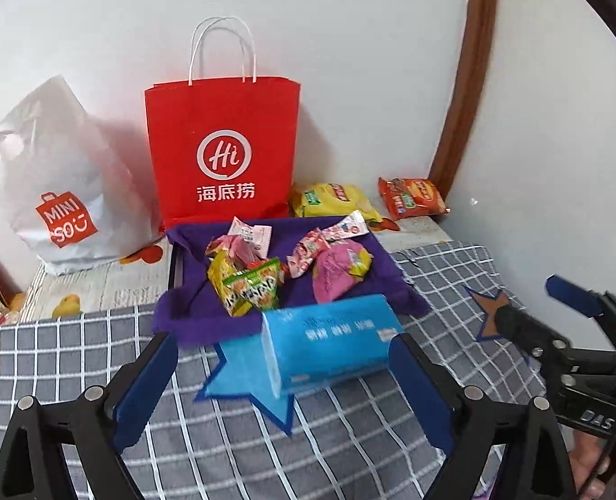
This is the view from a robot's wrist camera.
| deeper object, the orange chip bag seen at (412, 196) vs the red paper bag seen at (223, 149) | The orange chip bag |
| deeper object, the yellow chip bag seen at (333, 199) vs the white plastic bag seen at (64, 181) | The yellow chip bag |
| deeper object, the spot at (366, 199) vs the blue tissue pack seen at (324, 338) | The spot at (366, 199) |
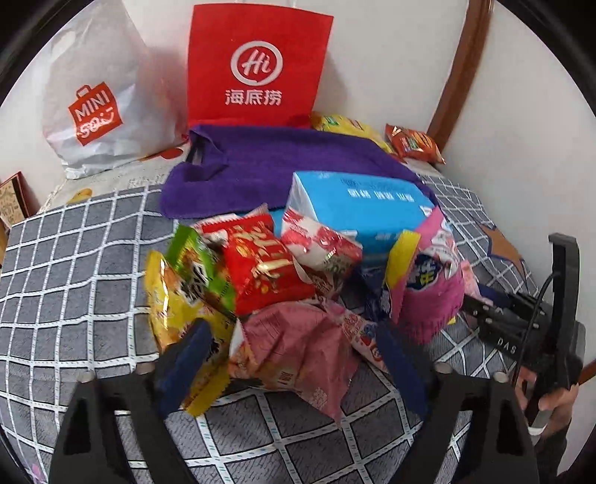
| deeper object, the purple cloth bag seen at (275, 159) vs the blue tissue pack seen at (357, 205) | The purple cloth bag |
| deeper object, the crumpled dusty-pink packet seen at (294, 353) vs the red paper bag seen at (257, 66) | The red paper bag |
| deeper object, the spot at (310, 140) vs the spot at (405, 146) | The spot at (405, 146) |
